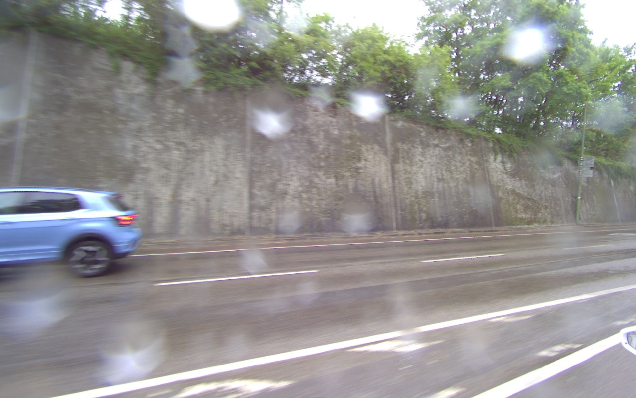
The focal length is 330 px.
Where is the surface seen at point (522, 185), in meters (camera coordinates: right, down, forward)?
(10.83, -0.80, 17.51)

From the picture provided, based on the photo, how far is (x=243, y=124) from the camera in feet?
37.0

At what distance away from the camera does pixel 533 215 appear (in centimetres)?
1750

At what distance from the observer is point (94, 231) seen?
5.93 meters

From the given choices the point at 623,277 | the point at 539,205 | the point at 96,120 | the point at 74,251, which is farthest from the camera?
the point at 539,205

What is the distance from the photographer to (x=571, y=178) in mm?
19759

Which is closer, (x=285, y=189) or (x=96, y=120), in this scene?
(x=96, y=120)

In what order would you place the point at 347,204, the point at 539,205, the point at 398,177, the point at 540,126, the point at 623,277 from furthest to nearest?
the point at 540,126
the point at 539,205
the point at 398,177
the point at 347,204
the point at 623,277

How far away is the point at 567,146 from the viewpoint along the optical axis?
70.9 ft

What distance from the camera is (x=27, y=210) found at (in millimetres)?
5549

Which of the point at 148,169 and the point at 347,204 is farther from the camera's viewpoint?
the point at 347,204

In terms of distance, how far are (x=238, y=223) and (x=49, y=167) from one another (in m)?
5.17

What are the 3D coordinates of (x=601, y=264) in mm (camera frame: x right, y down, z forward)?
(6715, 1454, 7808)

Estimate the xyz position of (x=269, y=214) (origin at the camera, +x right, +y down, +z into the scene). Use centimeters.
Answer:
(-175, 43, 1114)

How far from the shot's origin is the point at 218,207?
10434 mm

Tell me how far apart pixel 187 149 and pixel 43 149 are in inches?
141

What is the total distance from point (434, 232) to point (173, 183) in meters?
10.1

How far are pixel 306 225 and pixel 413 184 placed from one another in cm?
538

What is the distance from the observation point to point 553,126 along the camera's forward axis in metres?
19.7

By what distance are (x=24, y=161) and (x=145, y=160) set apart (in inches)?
110

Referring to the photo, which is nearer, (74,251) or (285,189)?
(74,251)

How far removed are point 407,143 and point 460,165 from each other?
3271 mm

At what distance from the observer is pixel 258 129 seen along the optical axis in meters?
11.5
